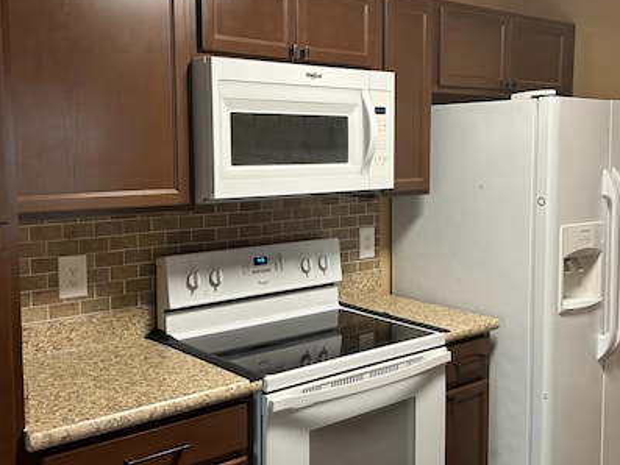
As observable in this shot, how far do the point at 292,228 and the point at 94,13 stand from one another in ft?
3.69

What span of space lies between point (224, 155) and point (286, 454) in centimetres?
85

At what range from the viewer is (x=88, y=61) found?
1.94 meters

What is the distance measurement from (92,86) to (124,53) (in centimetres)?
13

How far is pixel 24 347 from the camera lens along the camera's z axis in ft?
7.10

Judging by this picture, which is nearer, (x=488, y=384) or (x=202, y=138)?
(x=202, y=138)

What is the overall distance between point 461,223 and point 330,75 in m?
0.82

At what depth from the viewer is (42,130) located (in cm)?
189

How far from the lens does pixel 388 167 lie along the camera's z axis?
8.29ft

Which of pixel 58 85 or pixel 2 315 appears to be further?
pixel 58 85

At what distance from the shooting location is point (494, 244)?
2.64 meters

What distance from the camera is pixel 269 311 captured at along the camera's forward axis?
2610 mm

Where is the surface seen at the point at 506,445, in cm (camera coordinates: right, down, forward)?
(73, 78, 268)

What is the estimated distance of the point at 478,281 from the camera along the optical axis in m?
2.72

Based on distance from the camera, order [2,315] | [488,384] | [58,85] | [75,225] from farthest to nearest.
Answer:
[488,384], [75,225], [58,85], [2,315]

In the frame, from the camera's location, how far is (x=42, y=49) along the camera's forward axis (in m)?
1.87

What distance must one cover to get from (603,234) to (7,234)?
203cm

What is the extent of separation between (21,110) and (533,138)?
161 cm

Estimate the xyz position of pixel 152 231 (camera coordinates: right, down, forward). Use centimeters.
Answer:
(-51, 0, 242)

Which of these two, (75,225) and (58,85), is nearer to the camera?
(58,85)

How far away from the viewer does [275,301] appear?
104 inches

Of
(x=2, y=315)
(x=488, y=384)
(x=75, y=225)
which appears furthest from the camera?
(x=488, y=384)

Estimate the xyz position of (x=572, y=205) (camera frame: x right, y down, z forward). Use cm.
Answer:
(92, -10, 251)
